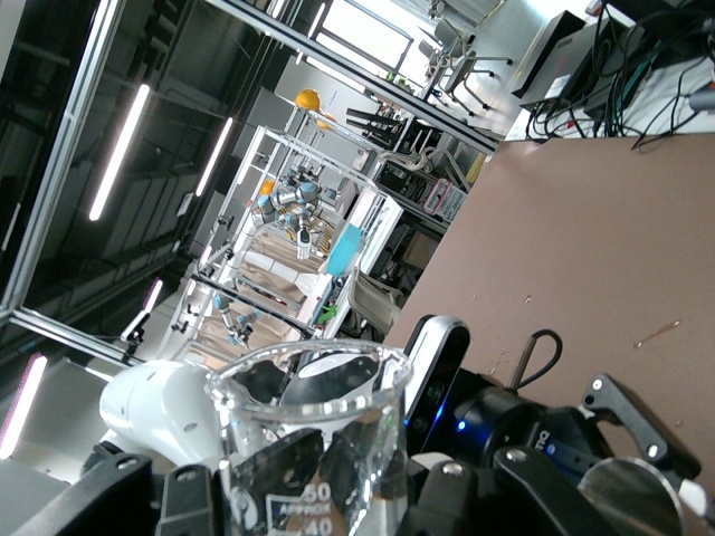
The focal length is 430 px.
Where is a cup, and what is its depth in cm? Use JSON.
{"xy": [311, 410], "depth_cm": 9.5}
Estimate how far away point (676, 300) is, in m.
0.49
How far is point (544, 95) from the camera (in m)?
1.03
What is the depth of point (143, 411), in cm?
46.0
